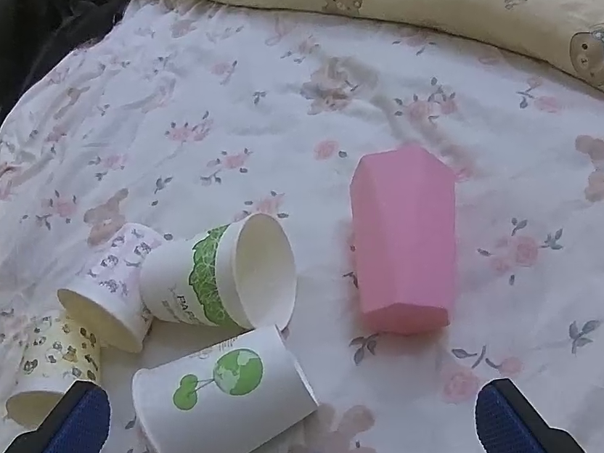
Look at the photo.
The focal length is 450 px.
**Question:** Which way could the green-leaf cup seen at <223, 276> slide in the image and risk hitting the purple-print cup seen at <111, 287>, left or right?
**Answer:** left

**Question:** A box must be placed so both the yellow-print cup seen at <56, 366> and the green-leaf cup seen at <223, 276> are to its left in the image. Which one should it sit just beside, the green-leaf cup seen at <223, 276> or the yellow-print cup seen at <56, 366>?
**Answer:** the green-leaf cup

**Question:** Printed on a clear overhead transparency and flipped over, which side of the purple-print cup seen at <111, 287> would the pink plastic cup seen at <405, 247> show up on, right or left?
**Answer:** left

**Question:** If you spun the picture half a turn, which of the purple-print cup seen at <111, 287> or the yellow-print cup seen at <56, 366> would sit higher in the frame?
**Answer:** the yellow-print cup

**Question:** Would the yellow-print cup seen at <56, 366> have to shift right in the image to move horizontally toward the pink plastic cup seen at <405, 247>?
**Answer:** yes

